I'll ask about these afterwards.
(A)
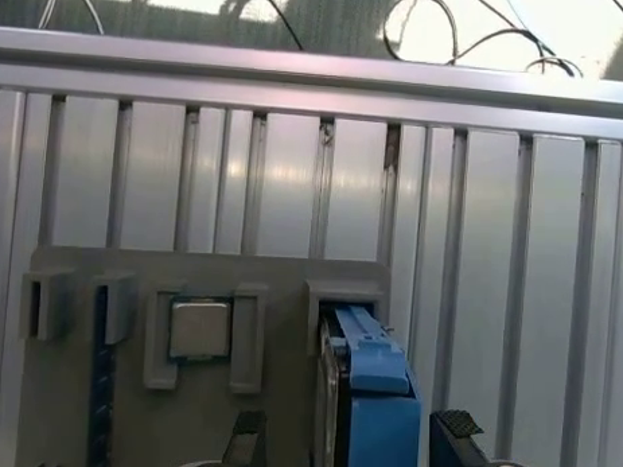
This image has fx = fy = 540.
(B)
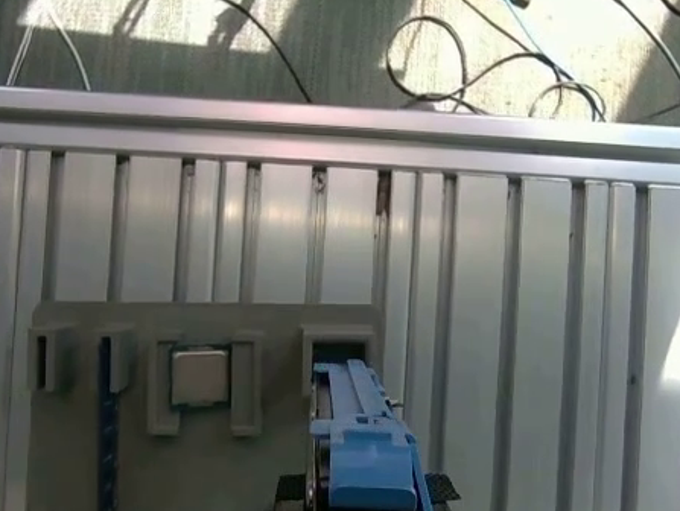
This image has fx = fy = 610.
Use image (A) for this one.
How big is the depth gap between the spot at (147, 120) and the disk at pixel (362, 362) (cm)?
About 16 centimetres
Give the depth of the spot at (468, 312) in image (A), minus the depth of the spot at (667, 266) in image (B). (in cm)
-6 centimetres
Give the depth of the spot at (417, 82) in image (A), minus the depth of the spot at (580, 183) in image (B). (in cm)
-6 centimetres
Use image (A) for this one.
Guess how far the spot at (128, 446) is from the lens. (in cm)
About 30 centimetres
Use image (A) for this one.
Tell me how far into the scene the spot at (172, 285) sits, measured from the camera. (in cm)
About 30 centimetres
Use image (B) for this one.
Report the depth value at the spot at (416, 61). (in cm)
About 125 centimetres
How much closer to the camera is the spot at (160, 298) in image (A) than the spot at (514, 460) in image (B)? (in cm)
7 centimetres
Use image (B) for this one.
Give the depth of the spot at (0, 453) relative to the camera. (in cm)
About 35 centimetres
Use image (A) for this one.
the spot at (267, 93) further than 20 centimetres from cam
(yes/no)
Yes
